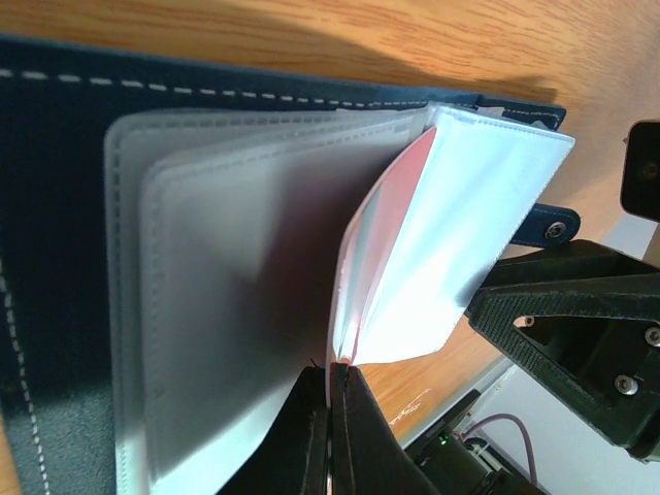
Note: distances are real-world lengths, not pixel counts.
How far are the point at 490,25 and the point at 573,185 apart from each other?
0.175m

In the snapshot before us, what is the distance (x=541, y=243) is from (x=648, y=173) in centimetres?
5.3

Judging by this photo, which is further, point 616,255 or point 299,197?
point 616,255

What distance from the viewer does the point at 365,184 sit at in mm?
89

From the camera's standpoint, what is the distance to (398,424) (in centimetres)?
31.0

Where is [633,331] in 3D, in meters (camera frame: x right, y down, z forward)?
(0.114, 0.032, 0.149)

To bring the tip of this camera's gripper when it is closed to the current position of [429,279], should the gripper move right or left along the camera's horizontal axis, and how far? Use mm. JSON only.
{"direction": "right", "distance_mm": 33}

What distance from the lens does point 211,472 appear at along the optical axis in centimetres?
10.9

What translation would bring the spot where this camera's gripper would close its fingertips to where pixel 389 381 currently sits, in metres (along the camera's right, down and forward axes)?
(0.033, 0.039, 0.120)

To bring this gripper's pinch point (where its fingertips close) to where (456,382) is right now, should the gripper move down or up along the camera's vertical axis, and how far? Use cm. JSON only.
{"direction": "down", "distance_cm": 9.6}

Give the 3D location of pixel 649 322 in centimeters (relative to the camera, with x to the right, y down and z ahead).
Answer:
(11.7, 2.8, 14.5)

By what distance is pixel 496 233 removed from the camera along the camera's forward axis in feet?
0.436

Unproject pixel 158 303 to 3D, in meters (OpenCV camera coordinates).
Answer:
(-0.028, 0.010, 0.067)

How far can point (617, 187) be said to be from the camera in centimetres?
33.1

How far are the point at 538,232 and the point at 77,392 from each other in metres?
0.171

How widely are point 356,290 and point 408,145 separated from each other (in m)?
0.037

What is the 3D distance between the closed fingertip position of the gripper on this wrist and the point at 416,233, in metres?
0.048

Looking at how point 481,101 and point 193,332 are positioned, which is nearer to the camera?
point 193,332

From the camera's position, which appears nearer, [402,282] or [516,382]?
[402,282]

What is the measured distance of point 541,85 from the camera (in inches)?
4.90

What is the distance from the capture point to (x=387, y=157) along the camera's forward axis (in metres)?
0.089

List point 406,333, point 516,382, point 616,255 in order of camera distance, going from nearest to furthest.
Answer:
point 406,333, point 616,255, point 516,382

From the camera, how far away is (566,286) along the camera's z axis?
0.476ft

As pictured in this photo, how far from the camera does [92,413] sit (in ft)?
0.235

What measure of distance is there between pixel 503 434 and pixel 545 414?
0.088 meters

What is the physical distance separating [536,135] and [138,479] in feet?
0.434

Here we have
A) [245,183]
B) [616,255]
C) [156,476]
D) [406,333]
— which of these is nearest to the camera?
[245,183]
